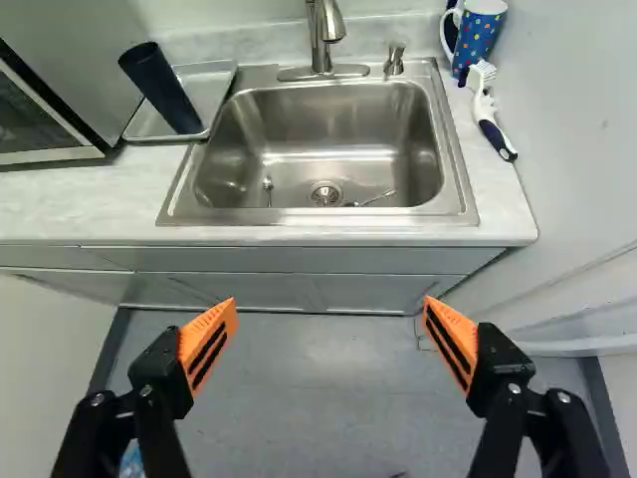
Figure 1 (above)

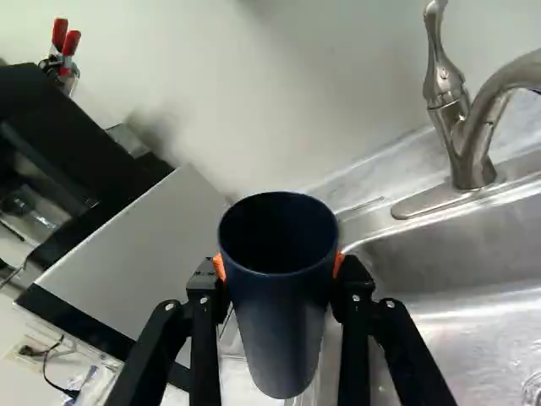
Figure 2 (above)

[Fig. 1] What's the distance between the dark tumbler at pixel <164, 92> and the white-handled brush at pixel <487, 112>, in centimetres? 70.9
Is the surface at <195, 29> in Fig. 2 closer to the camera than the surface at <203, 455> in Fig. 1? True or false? true
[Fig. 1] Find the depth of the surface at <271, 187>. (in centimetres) 78.1
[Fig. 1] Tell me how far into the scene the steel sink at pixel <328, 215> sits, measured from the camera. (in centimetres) 46.2
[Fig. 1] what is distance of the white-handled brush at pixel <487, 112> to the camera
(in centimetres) 52.5
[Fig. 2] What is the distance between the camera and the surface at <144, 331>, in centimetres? 10.5
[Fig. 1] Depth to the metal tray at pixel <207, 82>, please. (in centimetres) 70.2
